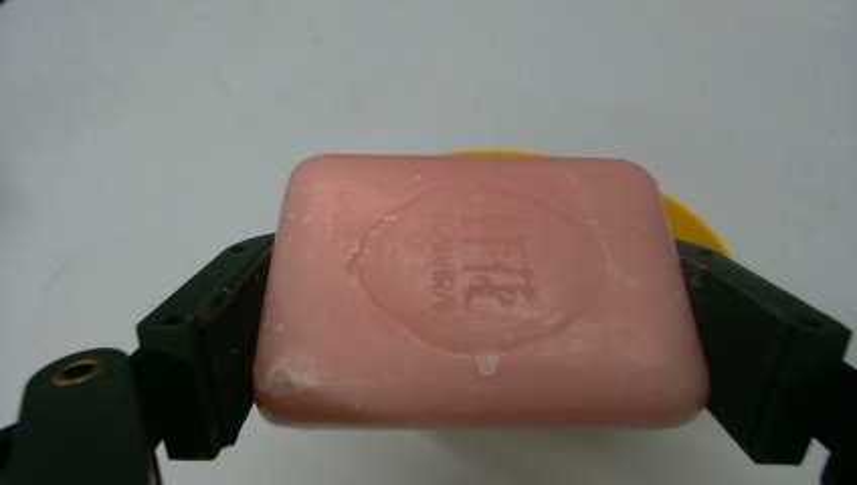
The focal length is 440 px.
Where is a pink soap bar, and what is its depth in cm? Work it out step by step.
Location: (478, 306)
Opposite edges: (267, 291), (684, 291)
Size in pixels = 684 - 267 = 417 px
True size ≈ 7.2 cm
Distance from the camera = focal length × true size / size in pixels = 440 × 7.2 / 417 = 7.6 cm
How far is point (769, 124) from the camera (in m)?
0.212
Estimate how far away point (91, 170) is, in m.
0.282
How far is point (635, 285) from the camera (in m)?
0.074
